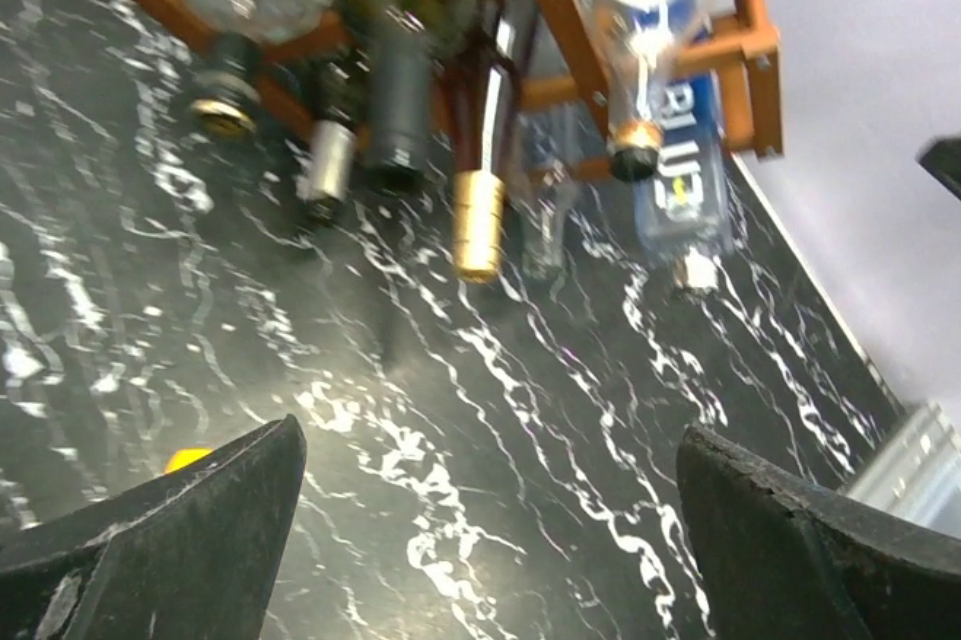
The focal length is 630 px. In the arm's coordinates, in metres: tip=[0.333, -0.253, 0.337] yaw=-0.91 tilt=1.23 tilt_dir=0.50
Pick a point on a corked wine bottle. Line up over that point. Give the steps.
Corked wine bottle: pixel (481, 76)
Going straight down, the gripper lands at: (294, 507)
Error right in the image ~ 0.069 m
Error up in the image ~ 0.259 m
Image right, in the arm's axes = (cos(yaw), sin(yaw)) = (cos(-0.91), sin(-0.91)) = (0.614, -0.790)
Image up, in the arm's axes = (-sin(yaw), cos(yaw)) = (0.790, 0.614)
Move = error right * image right + error up * image up = 0.069 * (0.614, -0.790) + 0.259 * (0.790, 0.614) = (0.247, 0.105) m
Target = tip + move = (0.333, -0.253) + (0.247, 0.105) = (0.580, -0.148) m
Distance to move = sqrt(0.247**2 + 0.105**2) = 0.268 m
Lined up already (within 0.02 m)? 0.268 >= 0.02, so no
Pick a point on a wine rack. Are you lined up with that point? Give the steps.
Wine rack: pixel (740, 54)
Going straight down, the gripper lands at: (294, 507)
Error right in the image ~ 0.213 m
Error up in the image ~ 0.270 m
Image right, in the arm's axes = (cos(yaw), sin(yaw)) = (cos(-0.91), sin(-0.91)) = (0.614, -0.790)
Image up, in the arm's axes = (-sin(yaw), cos(yaw)) = (0.790, 0.614)
Move = error right * image right + error up * image up = 0.213 * (0.614, -0.790) + 0.270 * (0.790, 0.614) = (0.344, -0.002) m
Target = tip + move = (0.333, -0.253) + (0.344, -0.002) = (0.677, -0.255) m
Distance to move = sqrt(0.344**2 + (-0.002)**2) = 0.344 m
Lined up (within 0.02 m)? 0.344 >= 0.02, so no
